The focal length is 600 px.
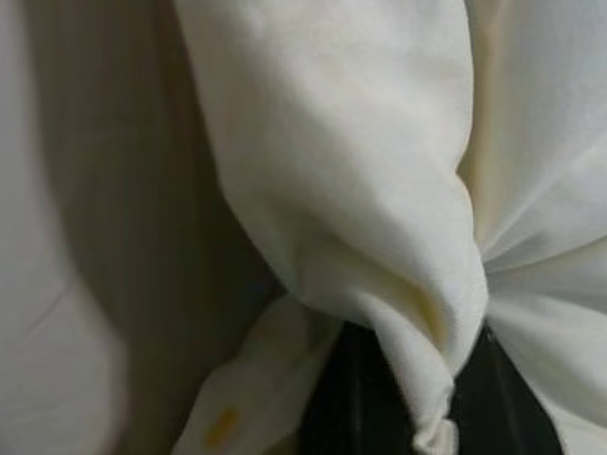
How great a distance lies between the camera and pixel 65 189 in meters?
0.098

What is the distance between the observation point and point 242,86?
6.6cm

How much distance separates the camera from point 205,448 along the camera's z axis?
100mm

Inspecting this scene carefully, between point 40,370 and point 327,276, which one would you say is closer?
point 327,276

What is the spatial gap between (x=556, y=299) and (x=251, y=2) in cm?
6.7

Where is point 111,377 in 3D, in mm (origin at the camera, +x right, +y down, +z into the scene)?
(-33, 26, 108)

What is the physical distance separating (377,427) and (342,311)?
14 mm

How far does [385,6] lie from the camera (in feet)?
0.216

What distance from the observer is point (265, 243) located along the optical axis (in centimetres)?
7.7

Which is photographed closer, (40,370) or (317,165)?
(317,165)

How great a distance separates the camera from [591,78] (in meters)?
0.071

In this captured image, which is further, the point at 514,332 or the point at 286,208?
the point at 514,332

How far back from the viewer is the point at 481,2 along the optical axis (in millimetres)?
71

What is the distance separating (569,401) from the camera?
9.8cm

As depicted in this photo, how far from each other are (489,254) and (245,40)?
0.153ft

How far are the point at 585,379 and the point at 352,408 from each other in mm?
50

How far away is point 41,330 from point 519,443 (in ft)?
0.238

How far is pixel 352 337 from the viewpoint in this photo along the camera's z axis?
71 millimetres

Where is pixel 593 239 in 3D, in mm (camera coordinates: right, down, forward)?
(44, 2, 88)

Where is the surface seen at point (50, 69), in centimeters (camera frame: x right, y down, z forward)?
(-3.5, -2.2, 8.7)
